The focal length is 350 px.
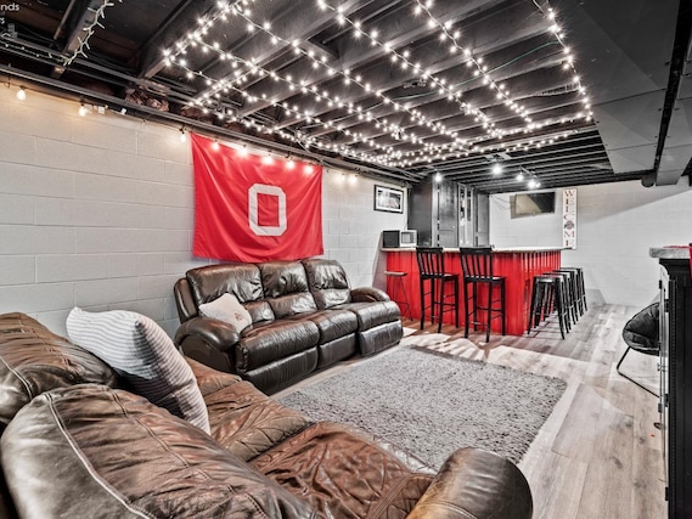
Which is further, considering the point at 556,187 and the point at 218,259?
the point at 556,187

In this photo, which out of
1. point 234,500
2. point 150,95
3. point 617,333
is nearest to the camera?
point 234,500

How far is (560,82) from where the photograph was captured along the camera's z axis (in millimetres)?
2819

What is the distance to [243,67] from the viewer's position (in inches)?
109

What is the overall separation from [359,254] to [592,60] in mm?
3814

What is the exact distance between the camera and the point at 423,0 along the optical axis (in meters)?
1.95

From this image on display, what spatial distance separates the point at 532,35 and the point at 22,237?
148 inches

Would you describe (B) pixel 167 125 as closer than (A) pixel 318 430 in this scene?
No

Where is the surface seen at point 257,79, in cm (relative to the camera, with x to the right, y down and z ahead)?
(-74, -152, 300)

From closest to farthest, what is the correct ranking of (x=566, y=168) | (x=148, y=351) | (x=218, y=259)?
(x=148, y=351) → (x=218, y=259) → (x=566, y=168)

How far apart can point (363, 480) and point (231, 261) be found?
123 inches

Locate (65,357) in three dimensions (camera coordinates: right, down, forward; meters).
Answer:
(-0.78, 0.28, 1.02)

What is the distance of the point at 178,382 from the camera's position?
4.04 feet

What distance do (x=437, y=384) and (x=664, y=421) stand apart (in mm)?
1490

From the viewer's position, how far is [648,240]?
20.5ft

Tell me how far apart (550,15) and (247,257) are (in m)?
3.31

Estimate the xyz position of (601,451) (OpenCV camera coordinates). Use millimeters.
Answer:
(1478, 1110, 1956)

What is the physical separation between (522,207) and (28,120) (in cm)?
813

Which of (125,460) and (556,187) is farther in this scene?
(556,187)

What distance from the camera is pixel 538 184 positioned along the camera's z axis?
23.4ft

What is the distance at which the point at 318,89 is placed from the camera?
324cm

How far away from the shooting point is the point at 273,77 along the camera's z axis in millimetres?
3022

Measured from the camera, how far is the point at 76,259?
9.37 ft
